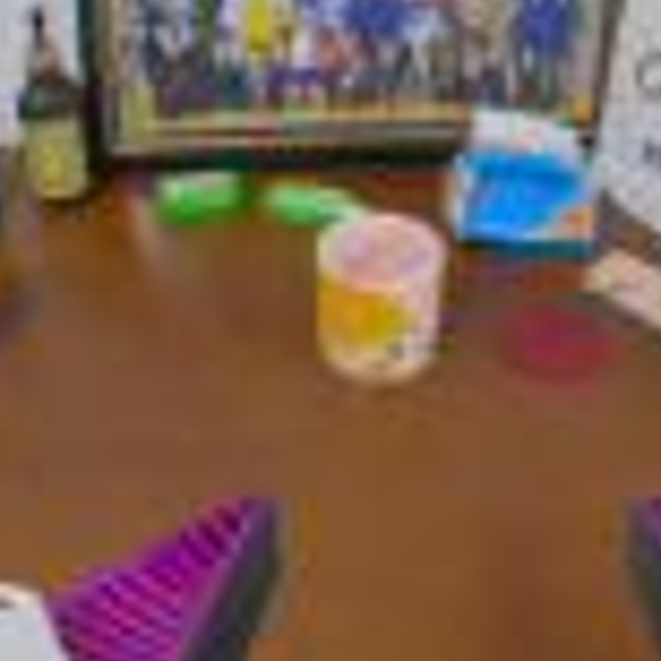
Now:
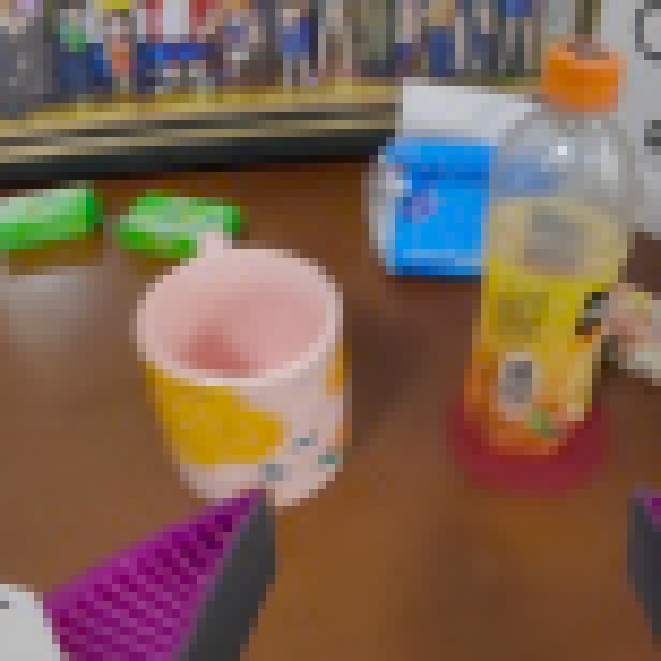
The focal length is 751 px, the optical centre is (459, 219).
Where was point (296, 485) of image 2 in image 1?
[407, 362]
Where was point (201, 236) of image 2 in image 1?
[329, 207]
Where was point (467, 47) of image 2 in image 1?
[516, 81]
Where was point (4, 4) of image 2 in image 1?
[168, 31]
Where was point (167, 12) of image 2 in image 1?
[296, 46]
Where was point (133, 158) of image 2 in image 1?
[262, 153]
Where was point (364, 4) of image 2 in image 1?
[441, 47]
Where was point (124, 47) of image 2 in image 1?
[261, 70]
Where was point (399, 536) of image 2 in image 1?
[471, 397]
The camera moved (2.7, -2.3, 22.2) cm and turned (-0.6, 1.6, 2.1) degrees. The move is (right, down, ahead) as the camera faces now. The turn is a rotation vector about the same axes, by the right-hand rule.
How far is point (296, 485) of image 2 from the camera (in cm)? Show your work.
Same point in image 1: (407, 362)
Lens distortion: too large to triangulate
Depth by eye ≈ 33.9 cm
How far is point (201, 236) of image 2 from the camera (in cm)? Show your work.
Same point in image 1: (329, 207)
Lens distortion: too large to triangulate
Depth by eye ≈ 49.5 cm
